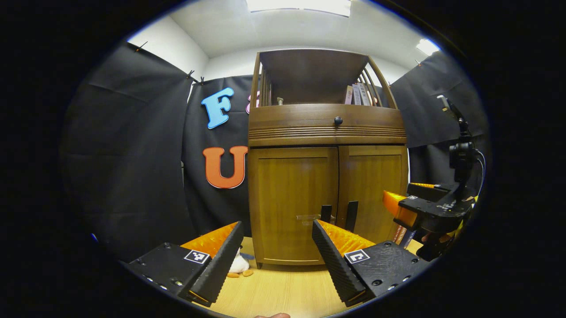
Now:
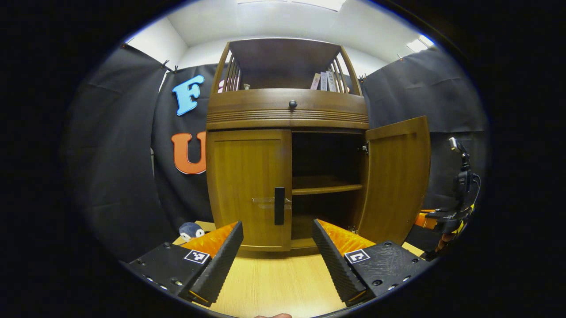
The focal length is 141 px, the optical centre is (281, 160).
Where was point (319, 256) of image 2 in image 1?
hidden
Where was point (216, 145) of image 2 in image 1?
[260, 163]
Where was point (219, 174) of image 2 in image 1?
[263, 192]
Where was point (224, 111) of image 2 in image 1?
[267, 127]
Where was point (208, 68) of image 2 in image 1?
[236, 80]
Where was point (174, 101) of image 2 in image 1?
[204, 113]
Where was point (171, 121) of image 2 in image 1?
[202, 134]
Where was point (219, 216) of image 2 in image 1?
[259, 232]
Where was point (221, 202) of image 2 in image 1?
[263, 220]
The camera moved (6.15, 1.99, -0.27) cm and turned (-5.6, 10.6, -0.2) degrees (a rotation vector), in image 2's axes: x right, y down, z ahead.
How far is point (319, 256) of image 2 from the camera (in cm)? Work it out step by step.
Same point in image 1: hidden, so can't triangulate
Depth ≈ 49.0 cm
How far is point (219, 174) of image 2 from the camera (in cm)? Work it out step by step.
Same point in image 1: (263, 192)
Lens distortion: too large to triangulate
Depth ≈ 41.3 cm
